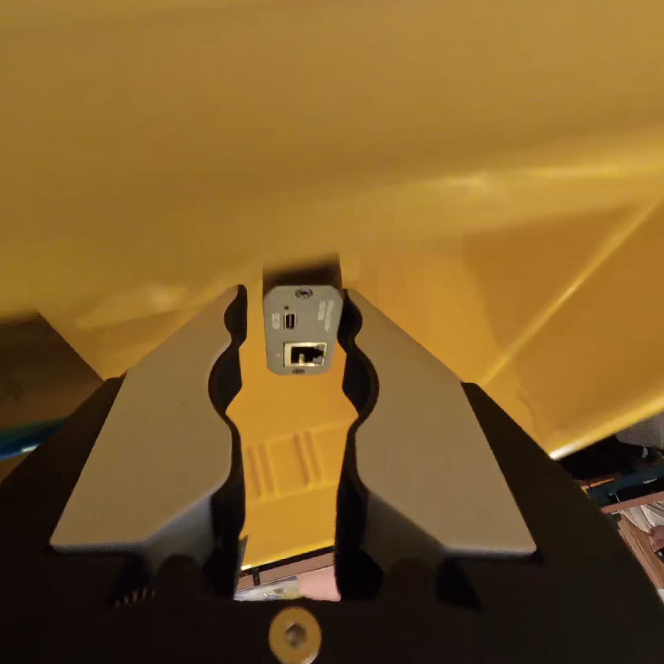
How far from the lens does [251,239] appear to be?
0.047 metres

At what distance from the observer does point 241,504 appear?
74mm

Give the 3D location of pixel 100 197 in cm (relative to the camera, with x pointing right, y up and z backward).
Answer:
(-2.4, 1.4, -4.3)

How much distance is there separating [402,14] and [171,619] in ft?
0.263

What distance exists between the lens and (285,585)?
1568 millimetres

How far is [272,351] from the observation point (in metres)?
0.127

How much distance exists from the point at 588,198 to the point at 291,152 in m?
0.040

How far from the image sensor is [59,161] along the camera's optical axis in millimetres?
43

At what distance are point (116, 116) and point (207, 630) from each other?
0.058 meters

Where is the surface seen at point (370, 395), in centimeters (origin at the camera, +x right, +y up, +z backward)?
(0.7, -1.3, -9.3)

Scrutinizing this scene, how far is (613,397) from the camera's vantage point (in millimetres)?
90

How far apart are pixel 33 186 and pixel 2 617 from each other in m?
0.052

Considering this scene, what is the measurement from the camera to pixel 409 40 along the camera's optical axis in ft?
0.187

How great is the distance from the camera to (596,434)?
9.9 cm

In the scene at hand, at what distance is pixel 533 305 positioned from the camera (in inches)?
3.94

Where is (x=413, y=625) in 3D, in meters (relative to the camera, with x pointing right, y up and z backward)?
(0.009, -0.034, -0.052)

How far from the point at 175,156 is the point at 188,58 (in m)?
0.015
